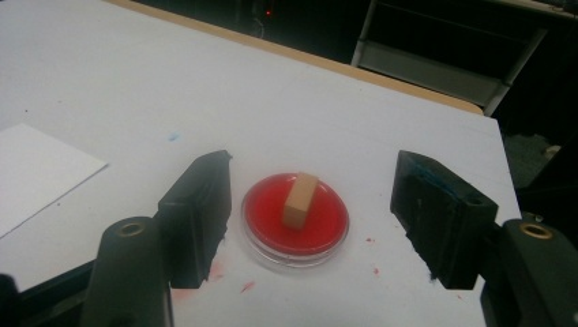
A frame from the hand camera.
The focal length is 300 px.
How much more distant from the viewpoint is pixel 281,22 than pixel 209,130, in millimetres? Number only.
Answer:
1521
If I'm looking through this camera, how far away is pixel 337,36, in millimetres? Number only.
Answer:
1715
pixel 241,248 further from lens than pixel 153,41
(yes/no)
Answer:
No.
